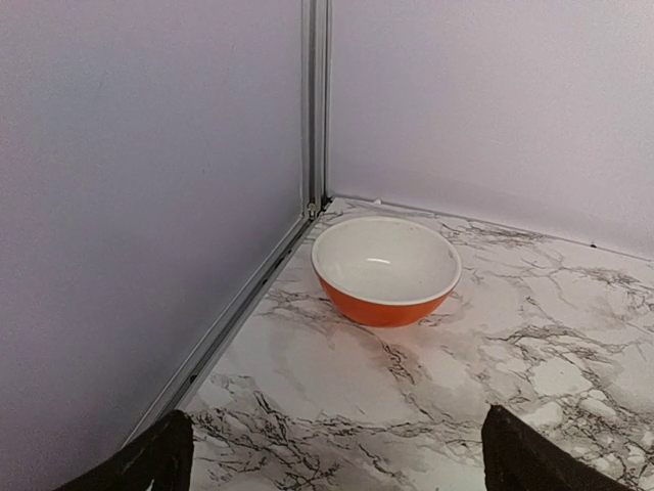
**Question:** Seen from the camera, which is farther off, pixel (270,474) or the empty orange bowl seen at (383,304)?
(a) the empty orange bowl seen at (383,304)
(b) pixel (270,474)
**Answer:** (a) the empty orange bowl seen at (383,304)

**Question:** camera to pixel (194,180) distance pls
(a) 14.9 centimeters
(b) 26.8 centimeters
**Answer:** (b) 26.8 centimeters

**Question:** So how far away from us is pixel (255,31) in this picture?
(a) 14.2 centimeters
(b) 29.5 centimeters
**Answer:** (b) 29.5 centimeters

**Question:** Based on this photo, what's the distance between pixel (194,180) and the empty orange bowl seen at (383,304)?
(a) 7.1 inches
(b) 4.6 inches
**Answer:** (a) 7.1 inches

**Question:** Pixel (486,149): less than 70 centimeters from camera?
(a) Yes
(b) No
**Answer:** (a) Yes

